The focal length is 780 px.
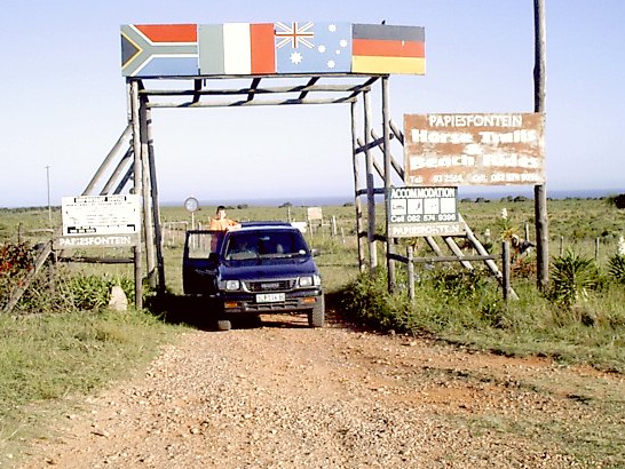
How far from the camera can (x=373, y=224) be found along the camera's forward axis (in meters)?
16.0

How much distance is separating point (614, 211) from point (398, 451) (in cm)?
6117

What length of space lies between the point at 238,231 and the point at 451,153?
13.5 ft

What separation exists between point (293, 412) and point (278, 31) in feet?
28.1

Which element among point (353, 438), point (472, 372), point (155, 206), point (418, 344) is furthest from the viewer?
point (155, 206)

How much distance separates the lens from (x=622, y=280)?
47.4 feet

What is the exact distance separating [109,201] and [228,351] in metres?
4.00

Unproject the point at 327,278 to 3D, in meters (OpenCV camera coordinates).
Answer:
(0.40, 1.15, 20.49)

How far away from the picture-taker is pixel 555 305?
12181mm

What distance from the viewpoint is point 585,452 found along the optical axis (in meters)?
6.14

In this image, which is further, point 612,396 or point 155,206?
point 155,206

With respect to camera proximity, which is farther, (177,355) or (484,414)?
(177,355)

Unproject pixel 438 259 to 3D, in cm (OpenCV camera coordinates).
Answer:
(211, 41, 1305)

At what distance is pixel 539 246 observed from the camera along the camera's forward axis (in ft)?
45.3

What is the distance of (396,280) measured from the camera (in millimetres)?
14626

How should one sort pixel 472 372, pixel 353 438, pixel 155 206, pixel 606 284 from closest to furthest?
pixel 353 438, pixel 472 372, pixel 606 284, pixel 155 206

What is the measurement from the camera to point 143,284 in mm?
15711

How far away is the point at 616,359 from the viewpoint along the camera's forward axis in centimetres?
943

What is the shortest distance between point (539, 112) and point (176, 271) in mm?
14050

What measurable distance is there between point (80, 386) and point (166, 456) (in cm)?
235

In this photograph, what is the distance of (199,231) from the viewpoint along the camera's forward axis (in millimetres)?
16286

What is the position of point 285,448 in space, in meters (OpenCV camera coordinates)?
(-0.23, 1.82, 6.64)

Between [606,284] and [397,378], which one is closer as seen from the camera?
[397,378]
